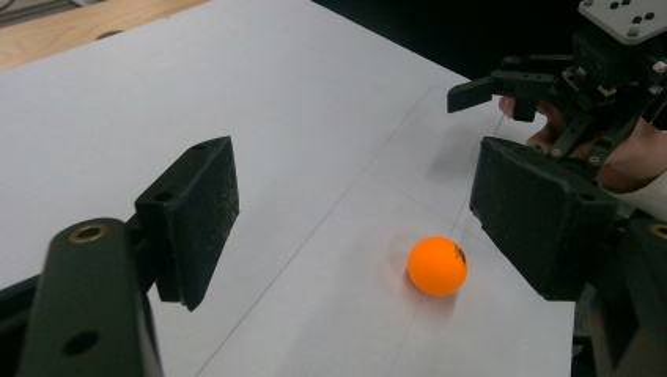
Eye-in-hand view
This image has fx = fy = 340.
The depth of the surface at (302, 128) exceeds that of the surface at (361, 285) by 9.0 centimeters.
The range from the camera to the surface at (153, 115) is 29.7 centimeters.
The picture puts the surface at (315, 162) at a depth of 30.5 centimeters.
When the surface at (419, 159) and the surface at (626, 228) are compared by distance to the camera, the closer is the surface at (626, 228).
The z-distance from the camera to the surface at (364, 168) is 31.4 centimeters.
